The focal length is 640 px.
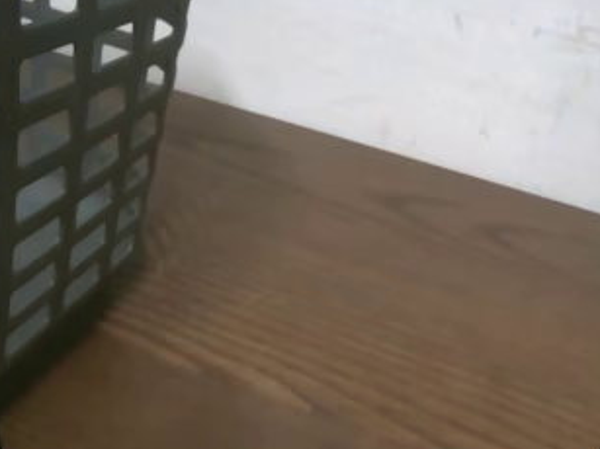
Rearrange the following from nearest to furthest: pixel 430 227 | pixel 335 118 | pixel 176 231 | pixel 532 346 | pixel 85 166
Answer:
pixel 85 166, pixel 532 346, pixel 176 231, pixel 430 227, pixel 335 118

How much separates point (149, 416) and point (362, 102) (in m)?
0.386

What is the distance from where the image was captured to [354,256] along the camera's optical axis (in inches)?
17.54

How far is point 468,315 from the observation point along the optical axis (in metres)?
0.413

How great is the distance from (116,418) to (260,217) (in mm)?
206

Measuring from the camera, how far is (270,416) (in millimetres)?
309

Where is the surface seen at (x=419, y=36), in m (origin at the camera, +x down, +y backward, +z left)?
(-0.164, -0.556, -0.104)

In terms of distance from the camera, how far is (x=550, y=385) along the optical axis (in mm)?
371

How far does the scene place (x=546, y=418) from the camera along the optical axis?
346mm

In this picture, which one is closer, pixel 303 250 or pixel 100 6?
pixel 100 6

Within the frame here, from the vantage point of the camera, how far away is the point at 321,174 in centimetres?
54.3

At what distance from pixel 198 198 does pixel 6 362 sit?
9.23 inches

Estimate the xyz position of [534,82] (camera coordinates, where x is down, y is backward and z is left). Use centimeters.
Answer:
(-12.2, -55.1, -20.2)

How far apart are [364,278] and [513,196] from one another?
0.227 meters

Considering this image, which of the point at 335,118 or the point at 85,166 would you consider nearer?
the point at 85,166

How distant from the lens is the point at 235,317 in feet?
1.199

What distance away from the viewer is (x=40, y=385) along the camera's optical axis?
0.295 m

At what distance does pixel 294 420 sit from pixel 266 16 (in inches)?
15.56

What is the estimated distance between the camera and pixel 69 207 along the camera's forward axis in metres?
0.241

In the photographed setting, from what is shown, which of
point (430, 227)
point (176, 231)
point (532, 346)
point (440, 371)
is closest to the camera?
point (440, 371)

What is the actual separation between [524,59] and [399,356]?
0.311 m

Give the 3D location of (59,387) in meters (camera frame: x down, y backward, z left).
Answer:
(0.077, -0.298, 0.114)

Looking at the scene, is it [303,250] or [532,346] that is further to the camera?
[303,250]
